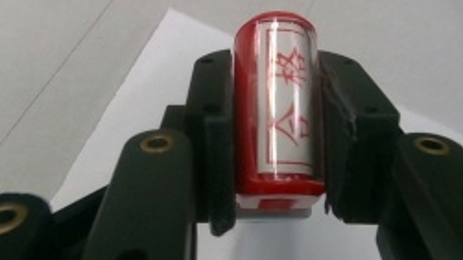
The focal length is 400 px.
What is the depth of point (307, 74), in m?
0.10
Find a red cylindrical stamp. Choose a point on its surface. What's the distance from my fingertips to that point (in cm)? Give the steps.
Where the fingertips would meet: pixel (263, 106), depth ≈ 10.8 cm
Red cylindrical stamp: pixel (279, 150), depth ≈ 9.5 cm
Ahead = object depth − fingertip depth = 9.5 − 10.8 = -1.3 cm
Right of the fingertips ≈ 0.3 cm
Down from the fingertips ≈ 1.1 cm
Total distance = √(ahead² + right² + down²) = √((-1.3)² + 0.3² + 1.1²) = 1.7 cm
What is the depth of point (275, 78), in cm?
10.1
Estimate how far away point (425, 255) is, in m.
0.07
